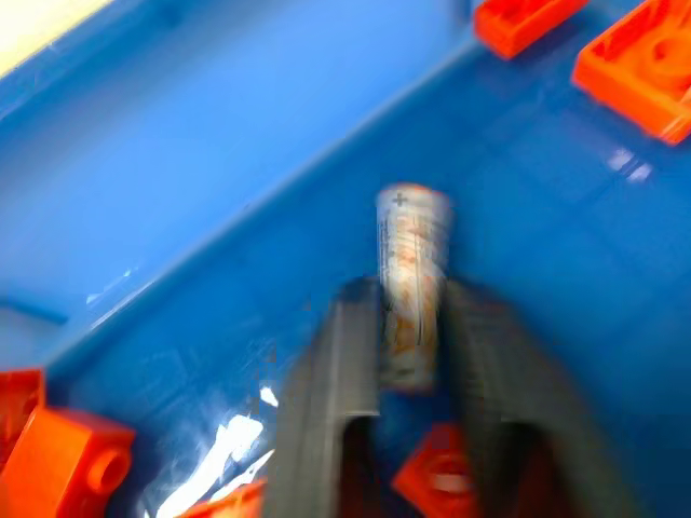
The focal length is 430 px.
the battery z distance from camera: 94 millimetres.
